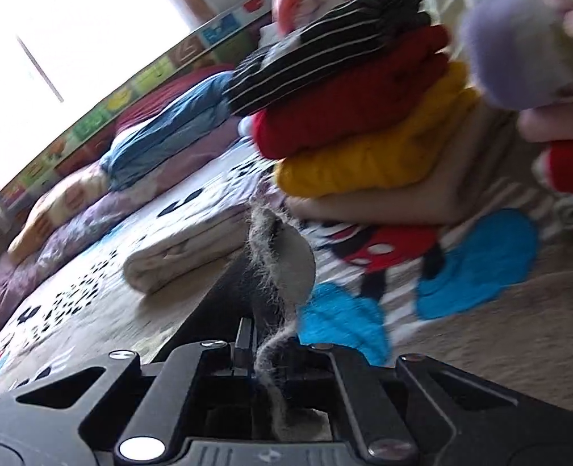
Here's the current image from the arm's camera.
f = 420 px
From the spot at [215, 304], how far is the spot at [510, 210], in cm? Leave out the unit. 23.9
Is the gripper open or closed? Closed on some fabric
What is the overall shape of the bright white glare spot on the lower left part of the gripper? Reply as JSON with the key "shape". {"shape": "oval"}
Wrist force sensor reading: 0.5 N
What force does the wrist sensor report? The wrist sensor reports a force of 0.5 N.
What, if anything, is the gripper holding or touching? The gripper is holding a piece of dark fabric with a fuzzy grey edge.
